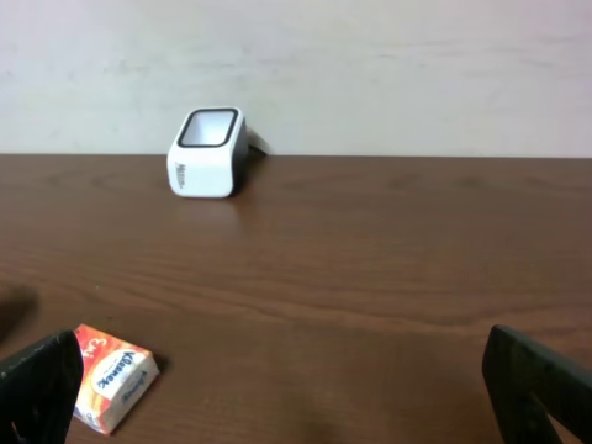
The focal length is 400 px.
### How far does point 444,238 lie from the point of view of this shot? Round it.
0.41 m

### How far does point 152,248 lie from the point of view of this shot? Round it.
0.43 m

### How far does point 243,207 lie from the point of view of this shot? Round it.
0.49 m

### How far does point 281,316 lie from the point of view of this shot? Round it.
0.33 m

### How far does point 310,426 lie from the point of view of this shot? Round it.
0.25 m

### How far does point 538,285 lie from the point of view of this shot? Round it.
0.35 m

